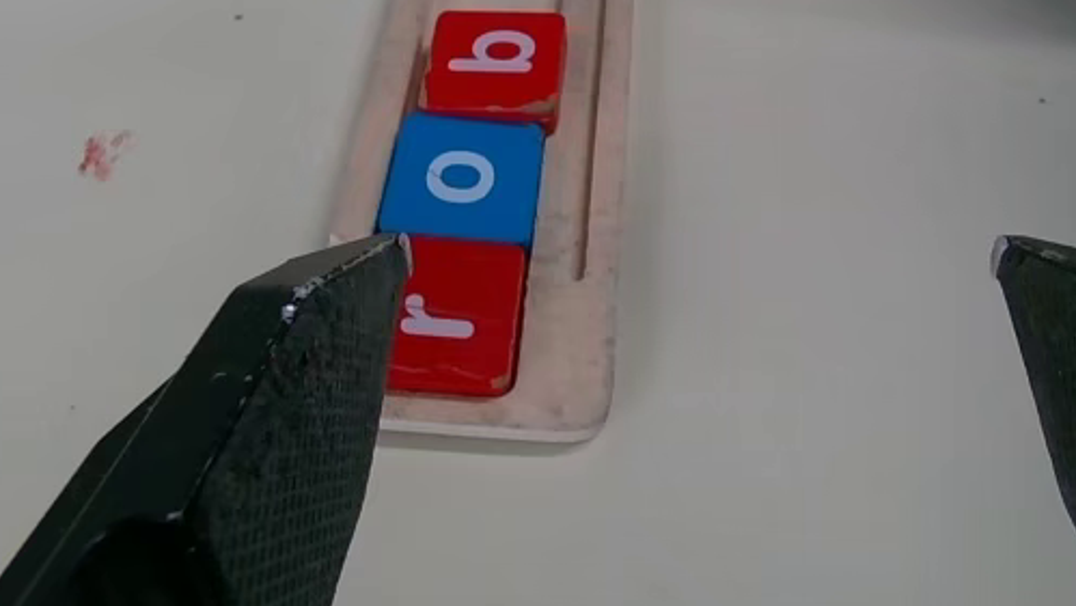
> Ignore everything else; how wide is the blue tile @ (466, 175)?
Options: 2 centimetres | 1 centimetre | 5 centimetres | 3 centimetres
3 centimetres
